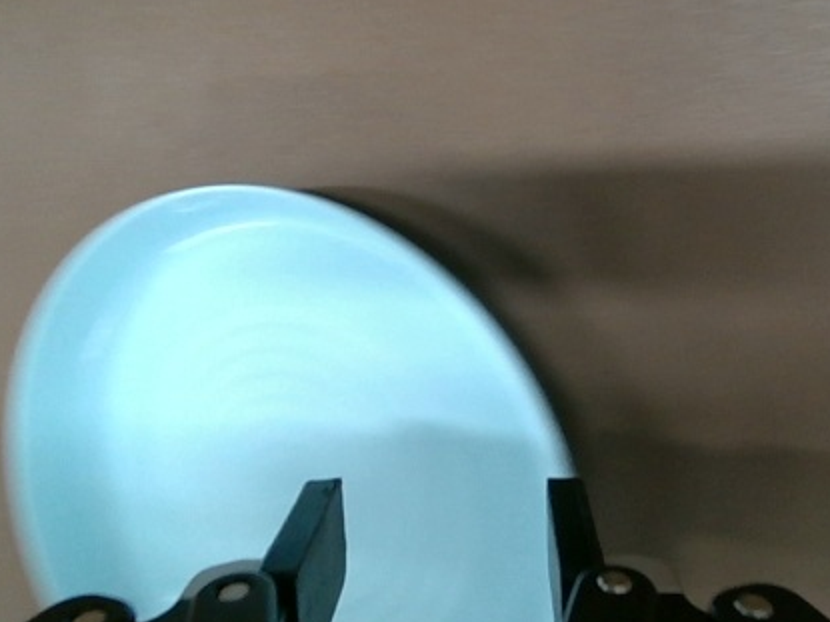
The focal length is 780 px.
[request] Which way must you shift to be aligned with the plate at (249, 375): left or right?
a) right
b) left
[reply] b
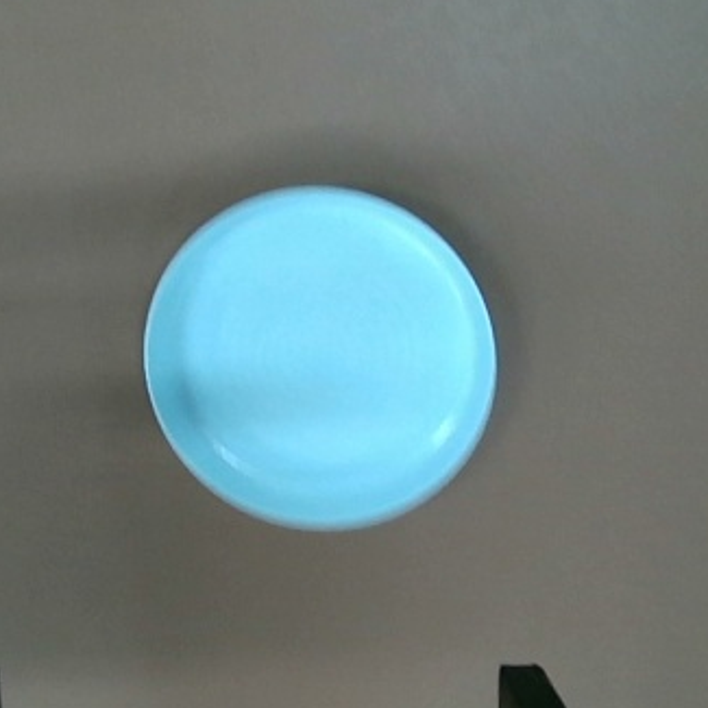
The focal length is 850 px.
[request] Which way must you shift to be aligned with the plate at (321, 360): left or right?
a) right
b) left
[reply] a
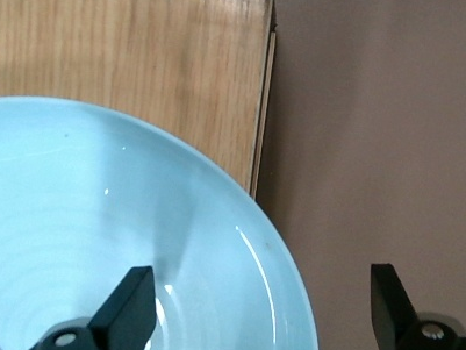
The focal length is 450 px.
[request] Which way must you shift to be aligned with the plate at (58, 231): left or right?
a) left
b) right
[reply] a
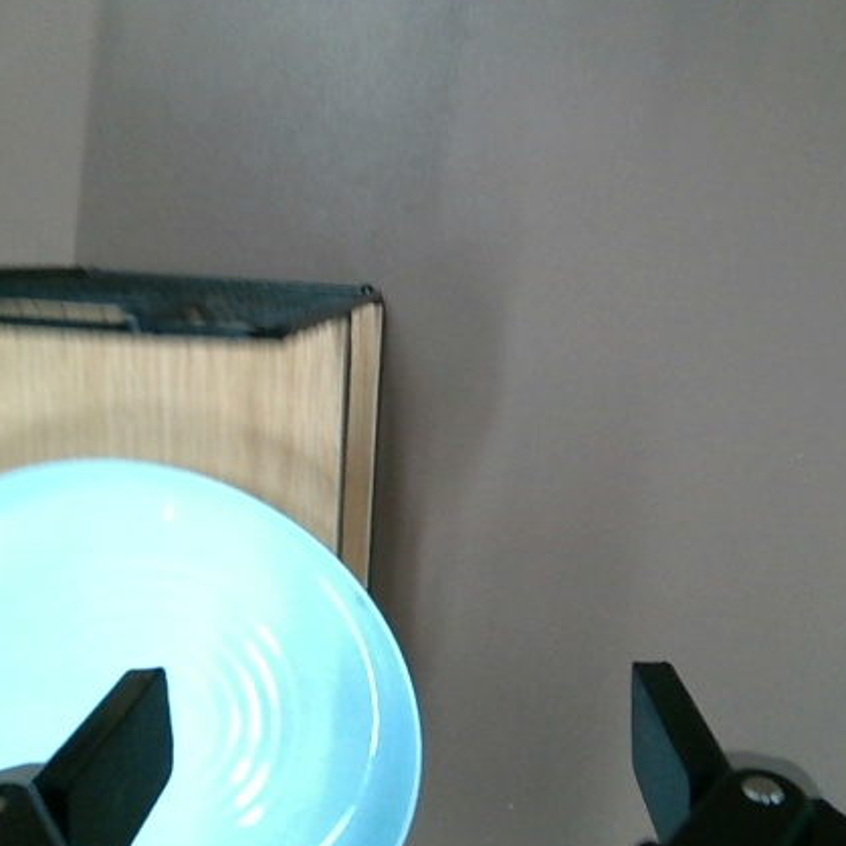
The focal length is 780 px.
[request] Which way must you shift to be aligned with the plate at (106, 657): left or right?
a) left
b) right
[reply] a
